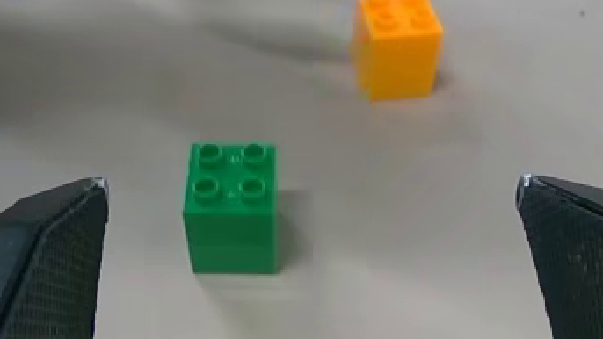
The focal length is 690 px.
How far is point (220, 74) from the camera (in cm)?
30.8
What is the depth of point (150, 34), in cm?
33.3
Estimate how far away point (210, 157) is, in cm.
22.7
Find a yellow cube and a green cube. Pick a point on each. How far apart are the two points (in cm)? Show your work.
Yellow cube: at (399, 32), depth ~ 27.4 cm
Green cube: at (231, 181), depth ~ 22.2 cm
Difference in the image plane ~ 8.6 cm
Depth difference = 27.4 - 22.2 = 5.2 cm
Total distance = sqrt(difference in the image plane**2 + depth difference**2) = sqrt(8.6**2 + 5.2**2) = 10.0 cm
